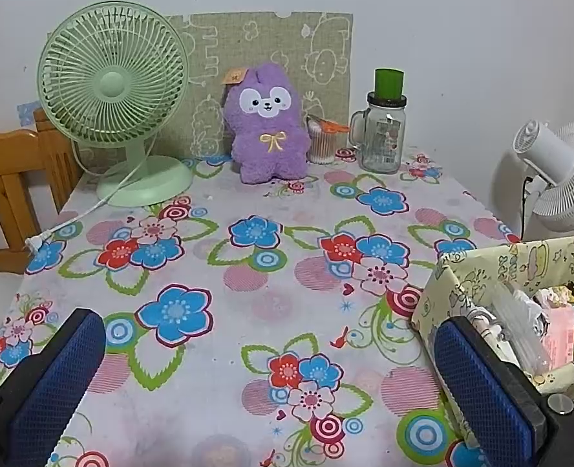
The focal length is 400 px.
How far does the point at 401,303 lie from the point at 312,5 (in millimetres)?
570

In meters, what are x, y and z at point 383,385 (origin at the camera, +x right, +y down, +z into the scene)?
(0.091, 0.143, 0.347)

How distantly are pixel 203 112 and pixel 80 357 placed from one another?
716 mm

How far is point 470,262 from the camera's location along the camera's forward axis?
352 millimetres

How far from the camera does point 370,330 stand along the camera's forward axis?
0.407m

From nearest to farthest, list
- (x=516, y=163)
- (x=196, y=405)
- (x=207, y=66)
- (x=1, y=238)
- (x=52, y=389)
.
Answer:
(x=52, y=389)
(x=196, y=405)
(x=207, y=66)
(x=1, y=238)
(x=516, y=163)

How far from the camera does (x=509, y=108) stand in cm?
86.9

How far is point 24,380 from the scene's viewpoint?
7.3 cm

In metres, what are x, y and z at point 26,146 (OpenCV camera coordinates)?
(-0.517, -0.163, 0.653)

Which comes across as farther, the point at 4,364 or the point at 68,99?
the point at 68,99

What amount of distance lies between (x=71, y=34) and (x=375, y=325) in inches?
20.55

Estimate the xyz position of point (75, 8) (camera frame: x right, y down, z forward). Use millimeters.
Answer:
(-392, -412, 574)

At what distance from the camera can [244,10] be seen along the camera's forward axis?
65.4 cm

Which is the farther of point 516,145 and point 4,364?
point 516,145

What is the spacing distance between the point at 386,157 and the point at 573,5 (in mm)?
756

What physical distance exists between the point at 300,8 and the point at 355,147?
12.41 inches

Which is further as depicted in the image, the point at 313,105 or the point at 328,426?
the point at 313,105

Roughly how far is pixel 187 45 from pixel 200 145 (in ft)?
0.680

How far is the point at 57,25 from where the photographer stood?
58.2cm

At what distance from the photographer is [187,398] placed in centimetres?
33.3

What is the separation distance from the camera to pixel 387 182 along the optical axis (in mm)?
701

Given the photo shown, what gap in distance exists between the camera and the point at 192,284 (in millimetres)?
466

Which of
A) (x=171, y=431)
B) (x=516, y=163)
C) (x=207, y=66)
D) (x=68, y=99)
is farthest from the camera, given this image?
(x=516, y=163)
